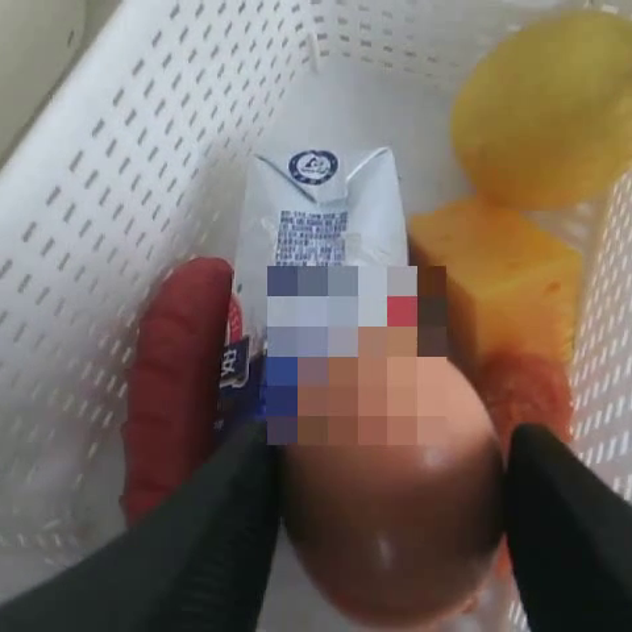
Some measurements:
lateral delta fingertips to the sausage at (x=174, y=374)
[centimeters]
5.9 to the left

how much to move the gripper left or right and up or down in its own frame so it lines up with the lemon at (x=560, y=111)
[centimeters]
4.7 to the right, 5.7 up

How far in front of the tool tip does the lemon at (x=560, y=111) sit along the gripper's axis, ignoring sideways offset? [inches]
3.4

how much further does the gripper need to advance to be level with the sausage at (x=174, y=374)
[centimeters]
5.8

